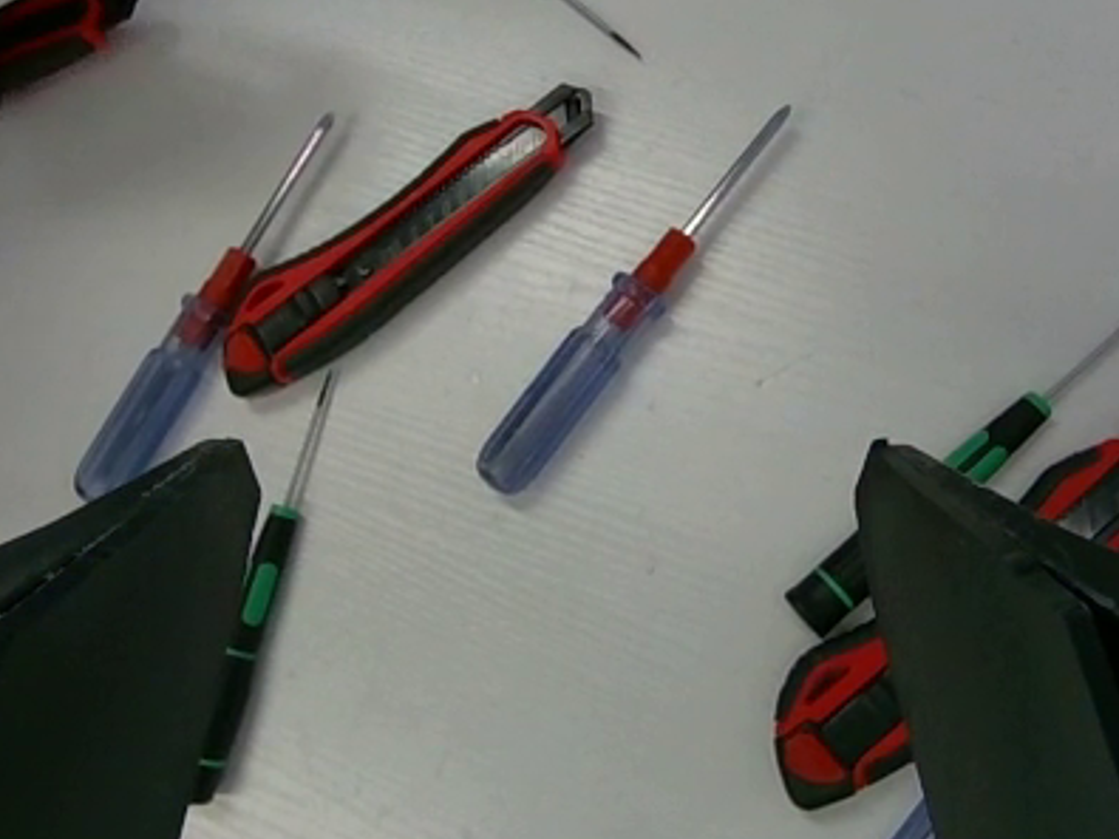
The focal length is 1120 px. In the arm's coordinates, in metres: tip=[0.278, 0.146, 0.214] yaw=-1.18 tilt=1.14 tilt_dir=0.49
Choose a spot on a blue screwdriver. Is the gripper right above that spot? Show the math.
Blue screwdriver: pixel (616, 330)
Going straight down, the gripper lands at: (708, 555)
Offset right in the image ≈ -0.026 m
Offset up in the image ≈ 0.071 m
Image right, in the arm's axes = (cos(yaw), sin(yaw)) = (cos(-1.18), sin(-1.18)) = (0.381, -0.925)
Image up, in the arm's axes = (-sin(yaw), cos(yaw)) = (0.925, 0.381)
Move = offset right × image right + offset up × image up = -0.026 × (0.381, -0.925) + 0.071 × (0.925, 0.381) = (0.056, 0.051) m
New position = tip + move = (0.278, 0.146) + (0.056, 0.051) = (0.334, 0.197) m
Length of the move = √(0.056² + 0.051²) = 0.076 m
Lined up (within 0.02 m)? 0.076 ≥ 0.02, so no
